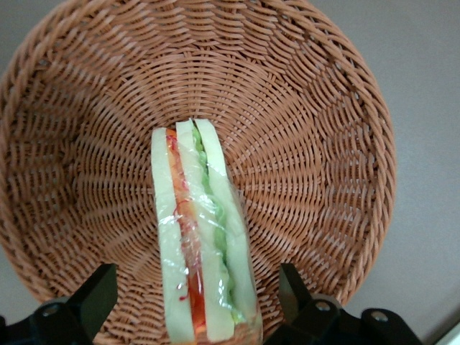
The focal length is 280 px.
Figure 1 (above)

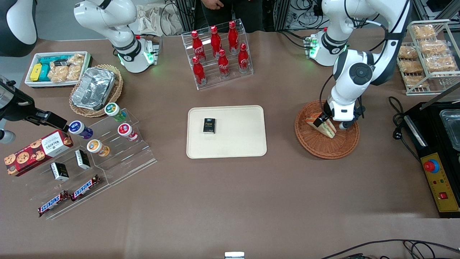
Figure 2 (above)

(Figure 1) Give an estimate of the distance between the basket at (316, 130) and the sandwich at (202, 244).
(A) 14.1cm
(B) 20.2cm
A
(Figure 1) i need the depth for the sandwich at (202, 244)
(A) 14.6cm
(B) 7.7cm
A
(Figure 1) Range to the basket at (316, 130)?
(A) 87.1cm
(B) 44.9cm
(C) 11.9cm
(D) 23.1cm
D
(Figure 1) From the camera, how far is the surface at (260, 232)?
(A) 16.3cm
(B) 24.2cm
B
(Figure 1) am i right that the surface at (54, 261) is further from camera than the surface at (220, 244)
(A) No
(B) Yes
B
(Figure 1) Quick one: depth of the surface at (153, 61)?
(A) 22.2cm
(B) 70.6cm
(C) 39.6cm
A
